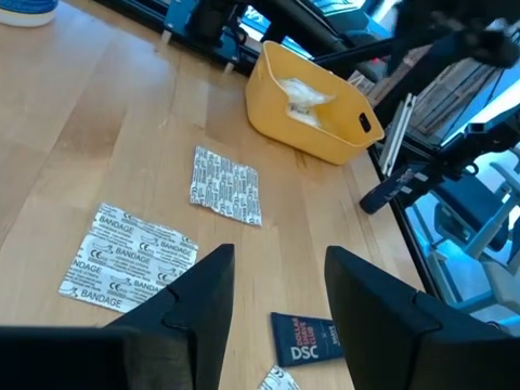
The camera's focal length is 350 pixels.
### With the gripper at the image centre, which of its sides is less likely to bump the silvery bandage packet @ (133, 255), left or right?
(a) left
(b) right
b

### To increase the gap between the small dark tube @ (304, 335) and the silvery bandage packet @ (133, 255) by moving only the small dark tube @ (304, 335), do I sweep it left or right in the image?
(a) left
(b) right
b

